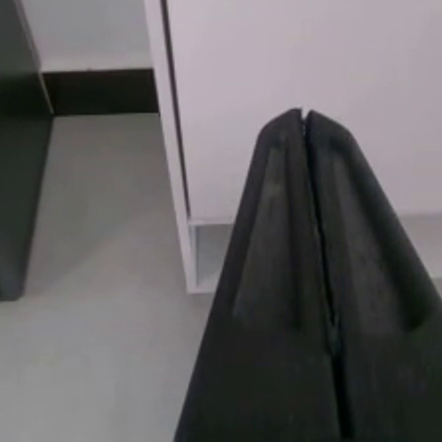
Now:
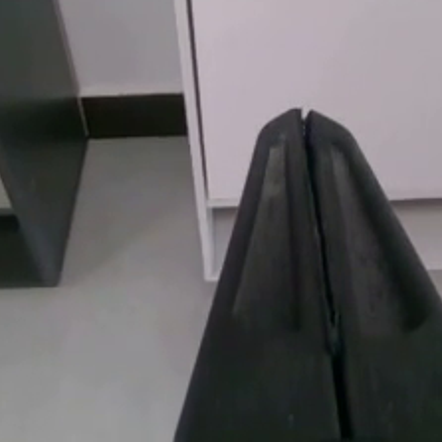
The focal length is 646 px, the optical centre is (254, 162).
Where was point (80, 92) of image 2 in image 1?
[41, 66]
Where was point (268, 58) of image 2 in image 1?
[266, 69]
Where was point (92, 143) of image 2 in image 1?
[58, 122]
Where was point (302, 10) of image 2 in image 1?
[310, 15]
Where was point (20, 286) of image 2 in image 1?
out of view
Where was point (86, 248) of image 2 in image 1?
[53, 250]
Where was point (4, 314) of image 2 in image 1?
out of view
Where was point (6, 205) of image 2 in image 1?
out of view
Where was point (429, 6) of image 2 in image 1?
out of view
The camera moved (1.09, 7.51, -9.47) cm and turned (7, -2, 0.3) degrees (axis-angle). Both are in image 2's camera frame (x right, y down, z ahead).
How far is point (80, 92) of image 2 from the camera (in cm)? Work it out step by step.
Match in image 1: (41, 66)
Lens distortion: small
Corrected for the turn = (41, 66) rotated by (-7, 2, -0.3) degrees = (68, 147)
Parallax in y = 147 - 92 = 55 px
Pixels from centre = 147 - 162 = -15 px
Depth = (focal length * move down - pixels from centre * move ahead) / parallax = (646 * 7.51 - (-15) * (-9.47)) / 55 = (4851.46 - 142.05) / 55 = 4709.41 / 55 = 85.6 cm
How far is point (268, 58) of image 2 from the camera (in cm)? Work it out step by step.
Match in image 1: (266, 69)
Lens distortion: small
Corrected for the turn = (266, 69) rotated by (-7, 2, -0.3) degrees = (288, 148)
Parallax in y = 148 - 58 = 90 px
Pixels from centre = 148 - 162 = -14 px
Depth = (focal length * move down - pixels from centre * move ahead) / parallax = (646 * 7.51 - (-14) * (-9.47)) / 90 = (4851.46 - 132.58) / 90 = 4718.88 / 90 = 52.4 cm
